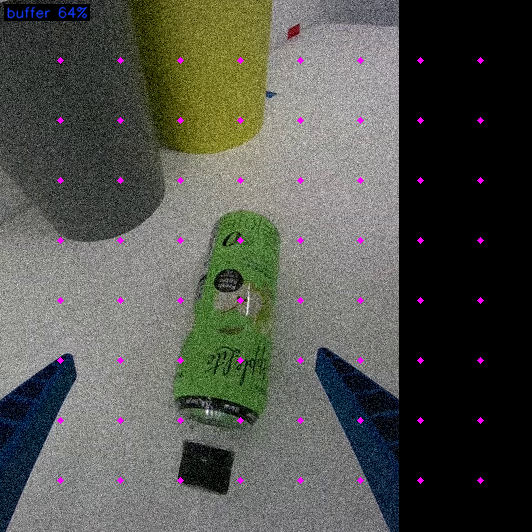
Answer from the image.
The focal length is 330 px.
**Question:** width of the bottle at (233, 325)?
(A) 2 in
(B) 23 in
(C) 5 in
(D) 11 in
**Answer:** A

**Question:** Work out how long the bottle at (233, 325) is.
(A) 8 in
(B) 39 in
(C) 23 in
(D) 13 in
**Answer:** A

